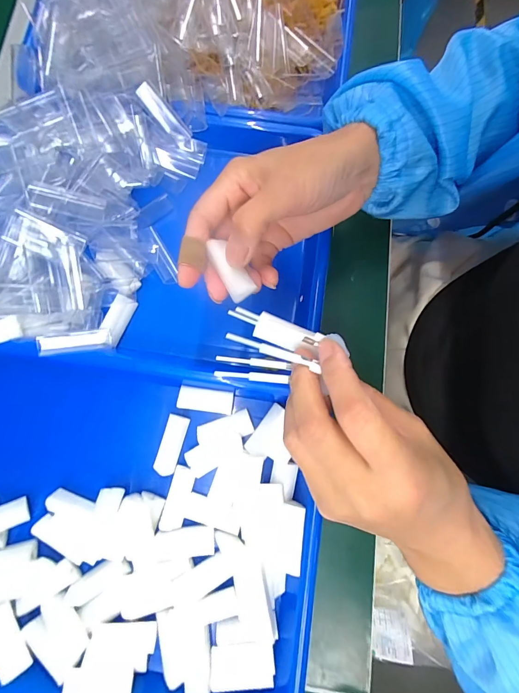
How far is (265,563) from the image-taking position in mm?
267

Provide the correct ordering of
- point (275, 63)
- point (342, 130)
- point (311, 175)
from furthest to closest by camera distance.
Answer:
point (275, 63)
point (342, 130)
point (311, 175)

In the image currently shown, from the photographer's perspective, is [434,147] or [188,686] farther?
[188,686]

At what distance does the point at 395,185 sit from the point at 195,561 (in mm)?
317

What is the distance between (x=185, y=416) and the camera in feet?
0.963

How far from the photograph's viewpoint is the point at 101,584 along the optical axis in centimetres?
27.2

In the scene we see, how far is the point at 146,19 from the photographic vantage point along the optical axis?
0.904 ft

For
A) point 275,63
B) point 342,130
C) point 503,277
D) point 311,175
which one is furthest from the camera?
point 275,63

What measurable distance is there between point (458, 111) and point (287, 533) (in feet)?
1.032

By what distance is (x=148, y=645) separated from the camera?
26.6 cm

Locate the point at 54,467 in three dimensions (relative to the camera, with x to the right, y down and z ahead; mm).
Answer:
(-177, 103, 293)

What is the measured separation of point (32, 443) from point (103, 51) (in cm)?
34.6

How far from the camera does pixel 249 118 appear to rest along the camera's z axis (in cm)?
30.8

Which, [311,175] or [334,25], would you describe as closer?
[311,175]

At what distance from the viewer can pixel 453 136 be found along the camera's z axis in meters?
0.219

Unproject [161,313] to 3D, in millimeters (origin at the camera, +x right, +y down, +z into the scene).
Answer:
(-92, -32, 311)

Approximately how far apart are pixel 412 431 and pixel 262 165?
18.8cm

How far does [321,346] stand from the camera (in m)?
0.202

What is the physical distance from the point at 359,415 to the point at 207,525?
0.173 metres

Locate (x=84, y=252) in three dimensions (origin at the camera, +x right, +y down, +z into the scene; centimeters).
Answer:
(-15.2, -8.2, 28.1)

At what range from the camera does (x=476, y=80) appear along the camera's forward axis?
231 millimetres

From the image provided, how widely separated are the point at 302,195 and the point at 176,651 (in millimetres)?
335
